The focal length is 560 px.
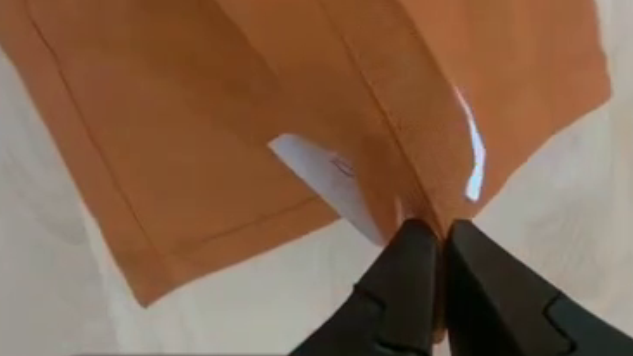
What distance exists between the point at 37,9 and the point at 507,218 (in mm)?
206

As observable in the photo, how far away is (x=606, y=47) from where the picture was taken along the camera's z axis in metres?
0.232

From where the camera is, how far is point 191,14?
20.6cm

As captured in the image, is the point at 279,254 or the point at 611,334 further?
the point at 279,254

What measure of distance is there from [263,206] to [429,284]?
162 millimetres

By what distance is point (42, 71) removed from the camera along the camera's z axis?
0.211 meters

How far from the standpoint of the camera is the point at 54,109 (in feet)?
0.707

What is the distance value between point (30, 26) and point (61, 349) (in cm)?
12.8

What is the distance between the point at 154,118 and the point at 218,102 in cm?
2.4

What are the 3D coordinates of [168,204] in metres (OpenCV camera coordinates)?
(-0.057, 0.010, 0.230)

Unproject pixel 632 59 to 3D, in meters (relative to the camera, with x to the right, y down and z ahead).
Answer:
(0.143, -0.054, 0.236)

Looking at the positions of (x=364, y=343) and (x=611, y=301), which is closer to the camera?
(x=364, y=343)

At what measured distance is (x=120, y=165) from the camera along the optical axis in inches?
8.81

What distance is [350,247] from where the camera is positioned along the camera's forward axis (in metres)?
0.247

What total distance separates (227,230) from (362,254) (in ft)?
0.193

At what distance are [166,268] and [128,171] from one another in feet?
0.140

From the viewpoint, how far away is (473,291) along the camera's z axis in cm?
7.9

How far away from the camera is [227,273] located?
24.3 centimetres

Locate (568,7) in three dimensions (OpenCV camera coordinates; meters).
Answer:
(0.108, -0.073, 0.225)

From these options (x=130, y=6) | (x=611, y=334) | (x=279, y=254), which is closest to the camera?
(x=611, y=334)

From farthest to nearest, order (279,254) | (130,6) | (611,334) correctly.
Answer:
1. (279,254)
2. (130,6)
3. (611,334)

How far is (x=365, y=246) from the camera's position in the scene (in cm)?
24.8

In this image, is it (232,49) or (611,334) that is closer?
(611,334)
